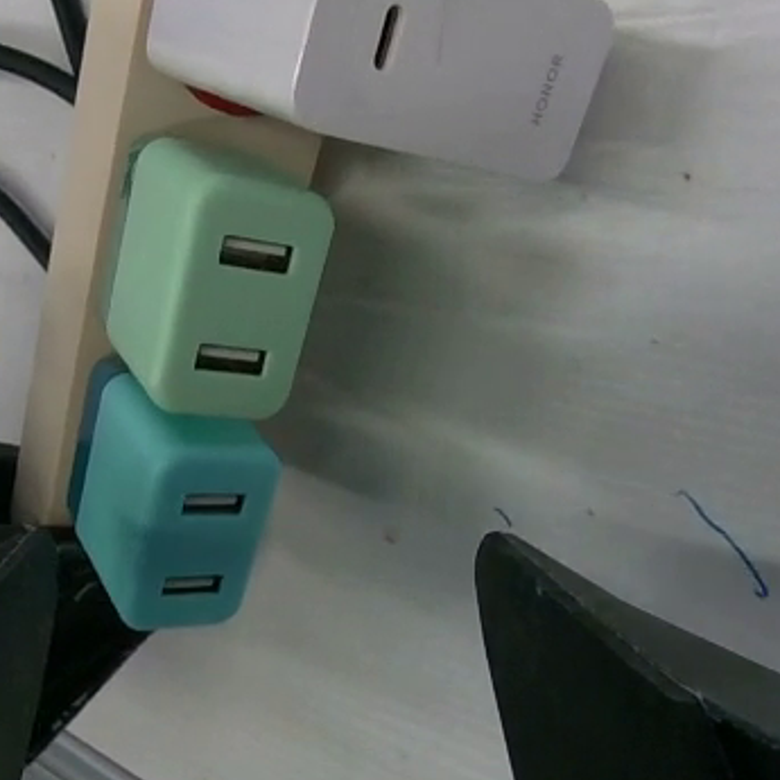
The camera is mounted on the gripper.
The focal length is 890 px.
- If the teal USB charger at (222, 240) were pushed sideways until it fit snugly against the white plug at (349, 21), which way would it travel in the photo, right or left?
1. left
2. right
- 2. right
- Compared with the spot now at the image centre, does the teal USB charger slip out of the picture earlier or later when the camera turns left?
1. earlier
2. later
- 2. later
- Suppose the white plug at (349, 21) is pushed on its right side, camera view. Does it slide toward the teal plug at (177, 496)?
1. yes
2. no
- 1. yes
